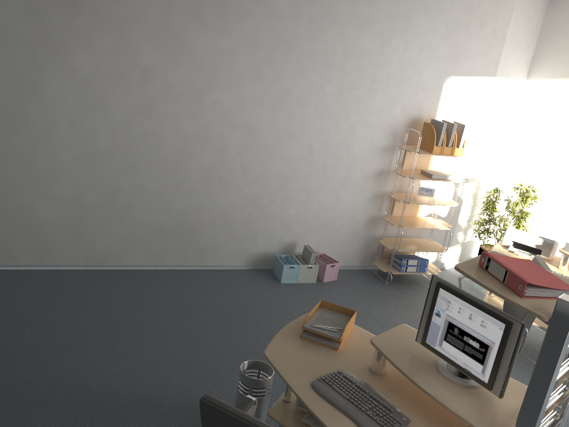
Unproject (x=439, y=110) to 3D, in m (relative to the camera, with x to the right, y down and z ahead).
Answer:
(1.56, -1.03, 6.13)

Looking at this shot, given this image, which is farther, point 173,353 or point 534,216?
point 534,216

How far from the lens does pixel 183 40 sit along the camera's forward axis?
16.5 ft

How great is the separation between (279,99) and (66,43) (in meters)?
1.88

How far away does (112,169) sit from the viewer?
519 centimetres

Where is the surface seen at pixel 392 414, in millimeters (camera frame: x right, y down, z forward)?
(497, 925, 2775)

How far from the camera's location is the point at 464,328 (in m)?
2.84

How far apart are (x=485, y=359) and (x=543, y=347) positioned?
0.47 m

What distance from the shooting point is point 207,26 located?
16.6 feet

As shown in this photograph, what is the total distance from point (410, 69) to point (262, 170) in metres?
1.73

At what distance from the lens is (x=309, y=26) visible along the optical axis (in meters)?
5.37

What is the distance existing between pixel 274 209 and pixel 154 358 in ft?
7.01

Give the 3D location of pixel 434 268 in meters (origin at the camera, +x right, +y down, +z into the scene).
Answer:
(1.59, 0.58, 6.44)

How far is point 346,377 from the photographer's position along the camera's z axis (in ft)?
9.82

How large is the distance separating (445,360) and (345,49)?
3439 mm

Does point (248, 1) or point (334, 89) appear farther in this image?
point (334, 89)

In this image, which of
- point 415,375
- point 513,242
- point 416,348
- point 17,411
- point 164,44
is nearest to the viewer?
point 415,375

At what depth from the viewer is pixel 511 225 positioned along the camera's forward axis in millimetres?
7126

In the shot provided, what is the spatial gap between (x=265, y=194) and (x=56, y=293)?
2.09 meters

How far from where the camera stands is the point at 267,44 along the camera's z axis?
5290 millimetres

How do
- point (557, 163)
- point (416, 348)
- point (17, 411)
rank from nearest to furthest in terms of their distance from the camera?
point (416, 348) → point (17, 411) → point (557, 163)

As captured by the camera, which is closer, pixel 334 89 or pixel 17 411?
pixel 17 411

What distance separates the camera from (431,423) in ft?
9.15
